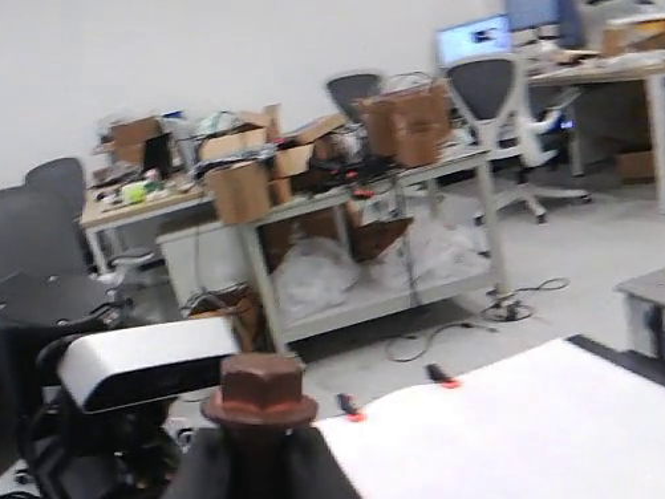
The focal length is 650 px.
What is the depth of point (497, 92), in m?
3.323
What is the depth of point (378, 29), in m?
3.789
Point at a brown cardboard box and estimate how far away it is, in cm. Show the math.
Pixel: (239, 186)
Opposite edges: (234, 166), (247, 222)
Size in the image = √((247 - 234)² + (222 - 166)²) = 57 px
Physical size ≈ 20.1 cm
Distance from the camera = focal length · physical size / size in the image = 650 · 20.1 / 57 = 229.2 cm
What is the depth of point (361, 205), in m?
3.103
